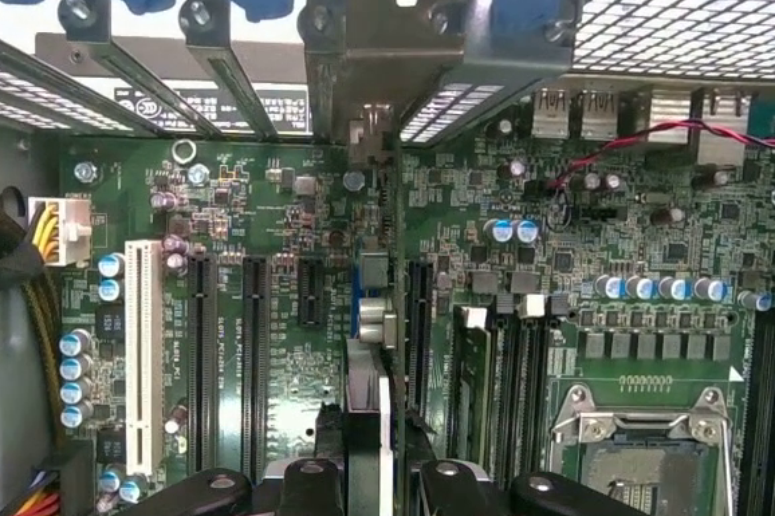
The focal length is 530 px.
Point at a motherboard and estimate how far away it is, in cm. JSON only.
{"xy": [574, 320], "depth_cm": 20.9}
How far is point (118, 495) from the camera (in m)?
0.201
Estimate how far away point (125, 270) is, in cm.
18.9
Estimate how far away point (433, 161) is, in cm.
20.2
